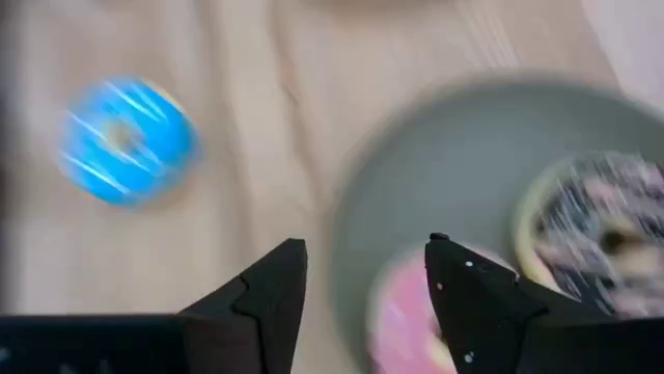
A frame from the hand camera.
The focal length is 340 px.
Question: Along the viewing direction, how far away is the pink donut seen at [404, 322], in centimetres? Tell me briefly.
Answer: Looking through the camera, the pink donut seen at [404, 322] is about 16.3 cm away.

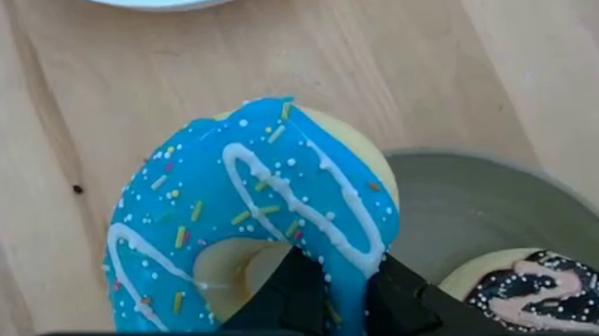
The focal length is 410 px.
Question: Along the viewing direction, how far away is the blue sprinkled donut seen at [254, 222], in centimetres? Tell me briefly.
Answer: Looking through the camera, the blue sprinkled donut seen at [254, 222] is about 8.5 cm away.

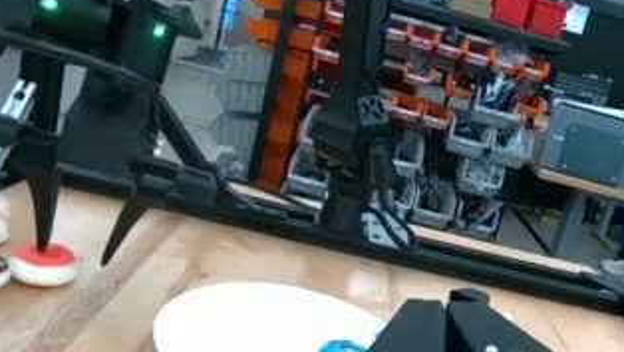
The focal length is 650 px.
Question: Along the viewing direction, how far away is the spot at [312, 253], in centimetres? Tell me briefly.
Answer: Looking through the camera, the spot at [312, 253] is about 72.4 cm away.

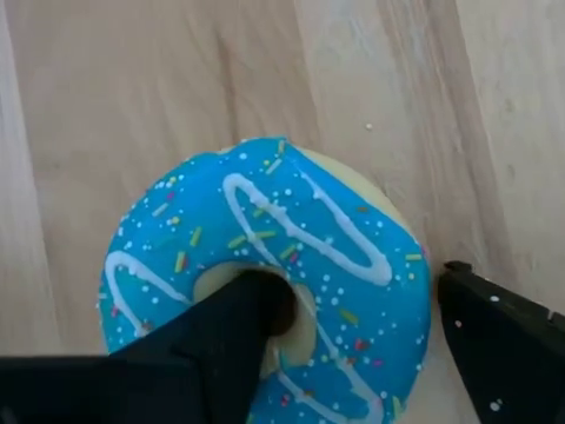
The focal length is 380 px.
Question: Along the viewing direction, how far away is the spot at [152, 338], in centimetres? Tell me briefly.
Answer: Looking through the camera, the spot at [152, 338] is about 6.6 cm away.

